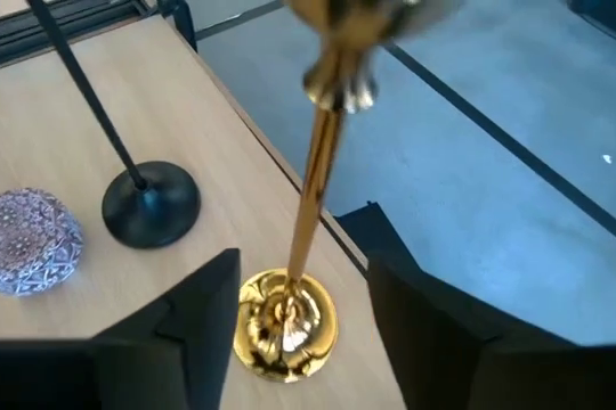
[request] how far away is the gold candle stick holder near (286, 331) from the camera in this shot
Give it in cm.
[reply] 21.9cm.
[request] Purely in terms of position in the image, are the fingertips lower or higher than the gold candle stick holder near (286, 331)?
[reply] Higher.
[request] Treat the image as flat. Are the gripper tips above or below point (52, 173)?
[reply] Below.
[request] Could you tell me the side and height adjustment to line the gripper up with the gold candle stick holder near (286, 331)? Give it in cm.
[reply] 0.3cm left, 9.2cm down.
